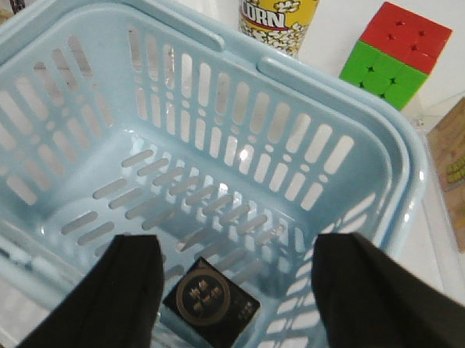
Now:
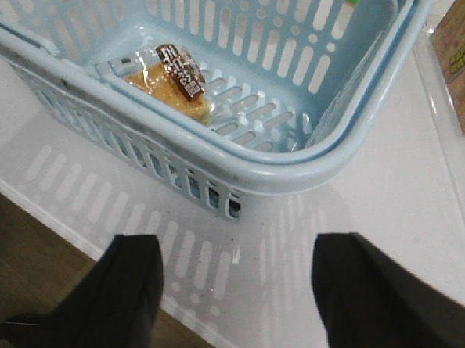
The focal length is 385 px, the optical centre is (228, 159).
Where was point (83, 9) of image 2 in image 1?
[69, 128]
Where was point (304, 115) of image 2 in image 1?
[297, 229]
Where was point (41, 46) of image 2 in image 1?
[10, 255]
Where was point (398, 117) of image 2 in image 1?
hidden
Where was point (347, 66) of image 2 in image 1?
[341, 200]
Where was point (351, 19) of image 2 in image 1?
[343, 162]
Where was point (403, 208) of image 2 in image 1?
hidden
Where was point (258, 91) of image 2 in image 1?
[250, 201]
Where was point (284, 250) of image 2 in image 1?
out of view
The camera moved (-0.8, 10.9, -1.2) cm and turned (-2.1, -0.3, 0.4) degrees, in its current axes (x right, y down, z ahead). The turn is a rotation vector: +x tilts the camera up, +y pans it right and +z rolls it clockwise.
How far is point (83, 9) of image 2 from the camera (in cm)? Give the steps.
Match in image 1: (69, 128)
Lens distortion: small
With the camera's turn undone = (69, 128) rotated by (2.1, 0.3, -0.4) degrees = (71, 115)
Parallax in y = 115 − 9 = 106 px
Pixels from centre = 115 − 159 = -44 px
Depth = (focal length × move down − pixels from centre × move ahead) / parallax = (385 × 10.9 − (-44) × (-1.2)) / 106 = (4196.5 − 52.8) / 106 = 4143.7 / 106 = 39.1 cm
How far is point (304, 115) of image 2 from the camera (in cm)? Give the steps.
Match in image 1: (297, 229)
Lens distortion: small
With the camera's turn undone = (297, 229) rotated by (2.1, 0.3, -0.4) degrees = (299, 214)
Parallax in y = 214 − 115 = 99 px
Pixels from centre = 214 − 159 = 55 px
Depth = (focal length × move down − pixels from centre × move ahead) / parallax = (385 × 10.9 − 55 × (-1.2)) / 99 = (4196.5 − (-66)) / 99 = 4262.5 / 99 = 43.1 cm
